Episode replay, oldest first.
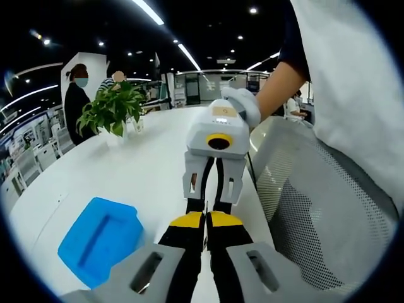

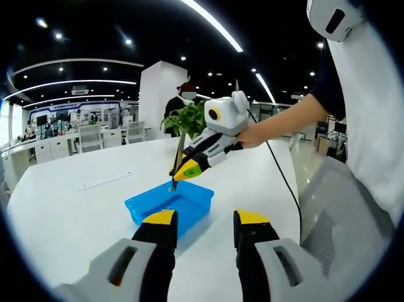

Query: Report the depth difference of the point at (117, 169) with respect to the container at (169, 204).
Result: 176 millimetres
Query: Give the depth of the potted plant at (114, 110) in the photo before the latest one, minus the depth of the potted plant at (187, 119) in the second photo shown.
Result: -315 millimetres
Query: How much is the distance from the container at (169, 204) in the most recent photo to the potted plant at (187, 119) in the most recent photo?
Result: 547 millimetres
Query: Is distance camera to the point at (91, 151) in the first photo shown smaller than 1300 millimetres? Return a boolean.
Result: true
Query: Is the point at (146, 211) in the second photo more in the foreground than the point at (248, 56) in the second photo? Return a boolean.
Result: true
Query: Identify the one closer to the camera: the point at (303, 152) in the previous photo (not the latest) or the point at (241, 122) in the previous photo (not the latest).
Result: the point at (241, 122) in the previous photo (not the latest)
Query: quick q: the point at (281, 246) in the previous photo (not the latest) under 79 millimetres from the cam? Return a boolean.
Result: false
